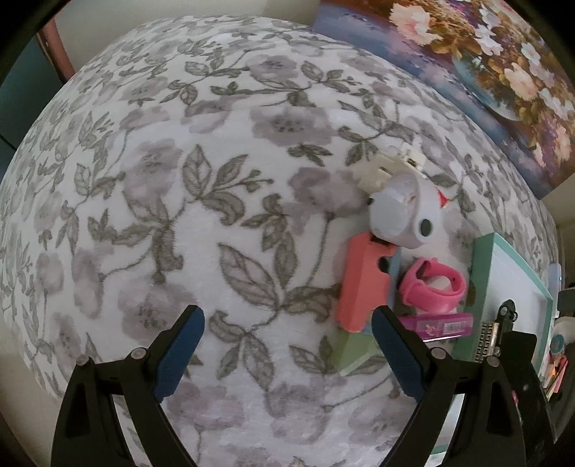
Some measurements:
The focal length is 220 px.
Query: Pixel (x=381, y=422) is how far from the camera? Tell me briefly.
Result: Maybe 135 millimeters.
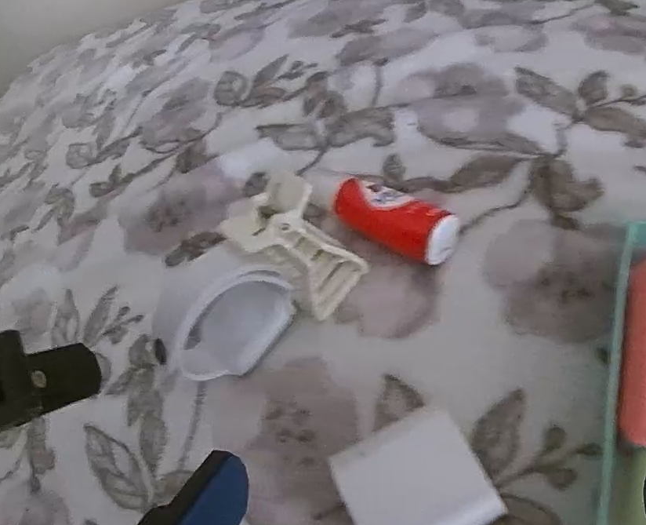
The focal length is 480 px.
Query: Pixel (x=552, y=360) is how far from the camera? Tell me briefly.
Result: Maybe 158 millimeters.
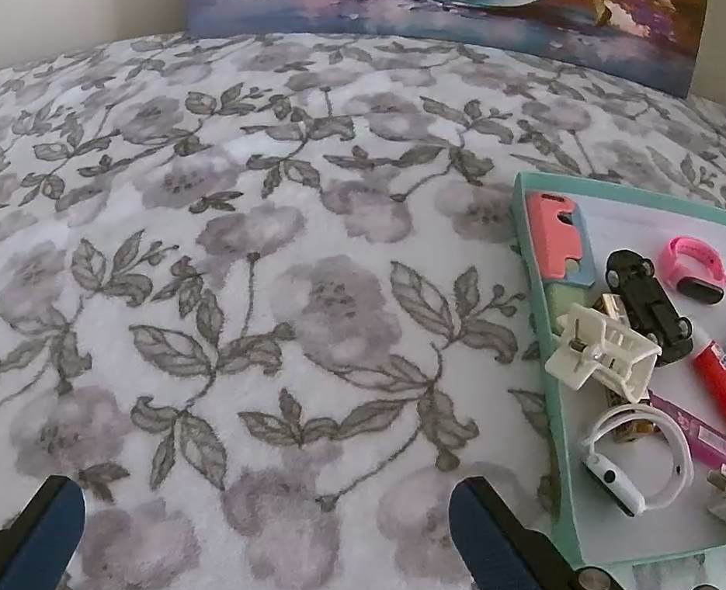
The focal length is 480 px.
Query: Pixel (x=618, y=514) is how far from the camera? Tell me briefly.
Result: Maybe 203 millimeters.
